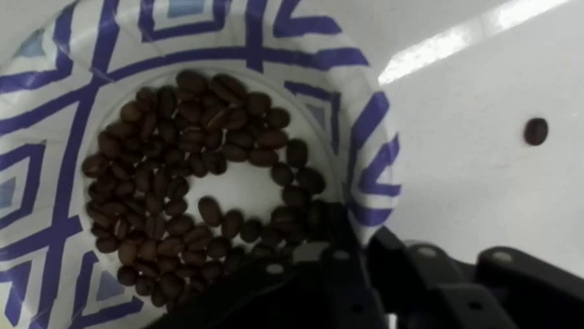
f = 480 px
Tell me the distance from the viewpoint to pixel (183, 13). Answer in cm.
14.2 cm
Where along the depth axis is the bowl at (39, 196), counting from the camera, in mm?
163 mm
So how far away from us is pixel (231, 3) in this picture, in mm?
140 mm
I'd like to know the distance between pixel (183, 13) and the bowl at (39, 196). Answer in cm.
8.3 cm
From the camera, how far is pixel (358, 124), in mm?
145 mm
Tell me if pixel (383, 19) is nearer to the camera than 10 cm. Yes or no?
no
